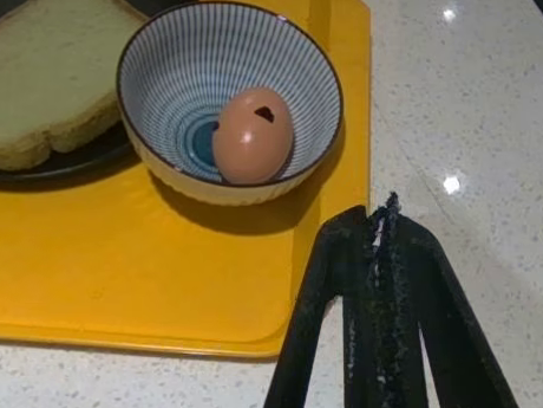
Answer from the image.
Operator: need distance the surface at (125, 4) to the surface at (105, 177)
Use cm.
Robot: approximately 11.0 cm
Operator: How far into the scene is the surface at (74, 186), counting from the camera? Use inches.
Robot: approximately 17.3 in
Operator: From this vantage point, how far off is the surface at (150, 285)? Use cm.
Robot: approximately 40.8 cm
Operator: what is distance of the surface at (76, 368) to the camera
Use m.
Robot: approximately 0.384 m
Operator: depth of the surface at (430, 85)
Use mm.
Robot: approximately 505 mm
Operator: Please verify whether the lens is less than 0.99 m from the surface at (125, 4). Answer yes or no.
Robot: yes
